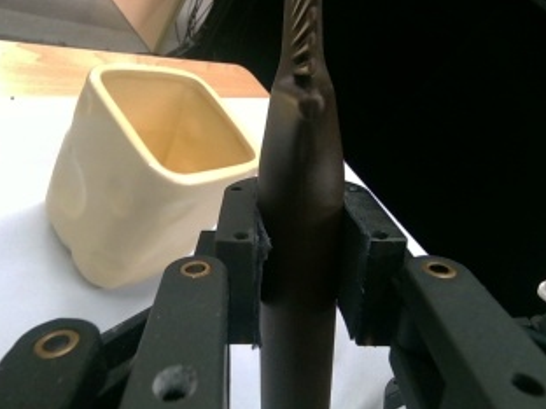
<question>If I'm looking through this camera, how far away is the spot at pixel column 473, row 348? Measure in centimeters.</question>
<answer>roughly 5.5 cm</answer>
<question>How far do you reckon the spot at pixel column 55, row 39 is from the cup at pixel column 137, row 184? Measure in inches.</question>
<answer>roughly 66.2 in</answer>
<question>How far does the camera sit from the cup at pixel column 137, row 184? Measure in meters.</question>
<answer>roughly 0.173 m</answer>
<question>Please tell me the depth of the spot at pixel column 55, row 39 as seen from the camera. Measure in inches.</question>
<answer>roughly 58.5 in</answer>
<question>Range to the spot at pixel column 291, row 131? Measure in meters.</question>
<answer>roughly 0.083 m</answer>
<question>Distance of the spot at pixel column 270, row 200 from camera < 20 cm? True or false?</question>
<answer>true</answer>
